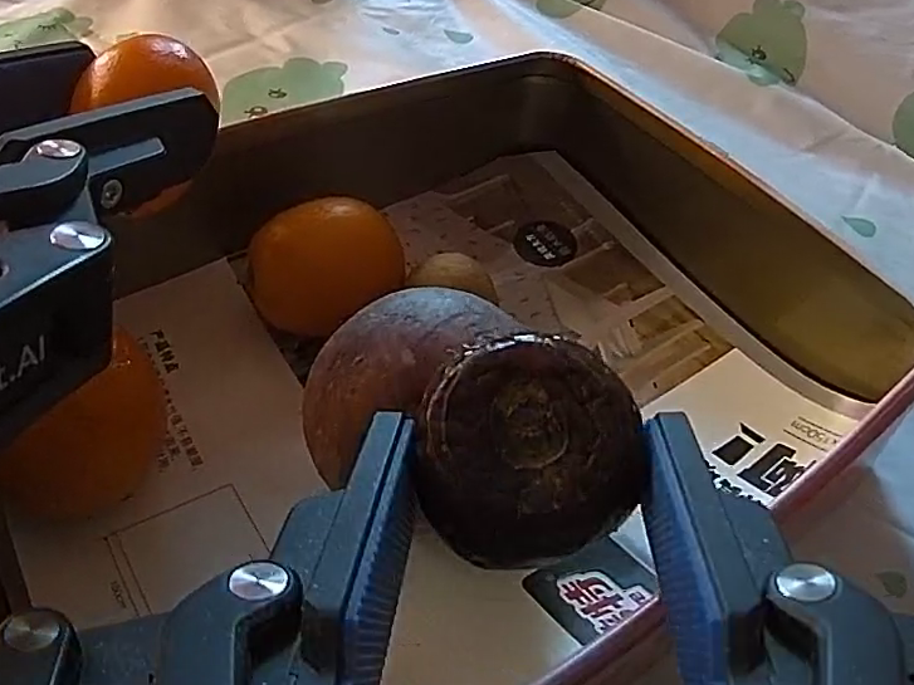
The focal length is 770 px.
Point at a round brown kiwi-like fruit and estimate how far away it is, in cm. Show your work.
Location: (531, 459)
Edge pixels: (503, 338), (550, 560)
Span in the image = √((550 - 503)² + (560 - 338)²) = 227 px
Real span ≈ 3.5 cm
Distance = focal length × real span / span in the image = 770 × 3.5 / 227 = 11.9 cm
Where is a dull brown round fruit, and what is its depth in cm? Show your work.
Location: (385, 357)
Edge pixels: (305, 436), (470, 294)
Span in the image = √((470 - 305)² + (436 - 294)²) = 218 px
Real span ≈ 4.2 cm
Distance = focal length × real span / span in the image = 770 × 4.2 / 218 = 14.8 cm
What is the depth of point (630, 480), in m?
0.110
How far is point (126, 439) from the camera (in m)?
0.133
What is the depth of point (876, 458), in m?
0.184
